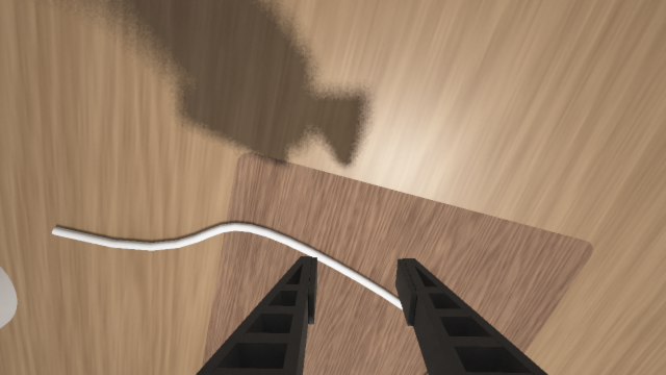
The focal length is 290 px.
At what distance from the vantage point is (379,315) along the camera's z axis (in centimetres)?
22.4

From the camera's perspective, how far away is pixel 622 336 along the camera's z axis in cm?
23.3

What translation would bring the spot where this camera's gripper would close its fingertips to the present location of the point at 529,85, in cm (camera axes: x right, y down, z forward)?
(10.2, -9.0, 5.4)

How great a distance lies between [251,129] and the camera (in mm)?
175

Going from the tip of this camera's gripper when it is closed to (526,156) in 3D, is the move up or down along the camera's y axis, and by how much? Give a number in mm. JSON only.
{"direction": "up", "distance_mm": 51}

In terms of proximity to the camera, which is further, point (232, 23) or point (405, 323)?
point (405, 323)

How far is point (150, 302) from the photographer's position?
220 mm

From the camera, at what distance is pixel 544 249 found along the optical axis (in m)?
0.20

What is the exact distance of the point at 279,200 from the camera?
191mm

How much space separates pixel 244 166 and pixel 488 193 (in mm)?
157

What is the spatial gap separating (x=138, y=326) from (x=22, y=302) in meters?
0.09

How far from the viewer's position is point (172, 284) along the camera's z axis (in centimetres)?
21.4

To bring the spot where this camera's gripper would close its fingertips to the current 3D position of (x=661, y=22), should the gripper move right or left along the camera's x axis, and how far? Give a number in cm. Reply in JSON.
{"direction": "right", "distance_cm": 16.5}

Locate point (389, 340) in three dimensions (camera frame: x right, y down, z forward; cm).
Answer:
(4.5, 12.1, 23.3)

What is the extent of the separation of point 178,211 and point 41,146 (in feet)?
0.29

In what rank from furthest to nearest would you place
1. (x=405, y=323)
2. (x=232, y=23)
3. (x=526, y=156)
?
(x=405, y=323) → (x=526, y=156) → (x=232, y=23)

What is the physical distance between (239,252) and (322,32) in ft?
0.49

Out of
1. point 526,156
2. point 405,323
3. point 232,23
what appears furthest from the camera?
point 405,323

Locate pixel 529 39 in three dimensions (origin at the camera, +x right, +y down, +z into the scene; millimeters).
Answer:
(106, -80, 159)

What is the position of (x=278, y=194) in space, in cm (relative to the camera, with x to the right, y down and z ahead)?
(-3.5, 0.4, 18.9)

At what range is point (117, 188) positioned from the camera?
18.8 centimetres

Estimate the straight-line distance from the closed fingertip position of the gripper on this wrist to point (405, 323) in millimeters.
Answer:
143

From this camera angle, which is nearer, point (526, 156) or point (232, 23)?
point (232, 23)

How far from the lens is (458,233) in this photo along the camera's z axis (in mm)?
200

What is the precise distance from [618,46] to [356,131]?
14.8cm

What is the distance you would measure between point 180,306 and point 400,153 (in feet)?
0.64
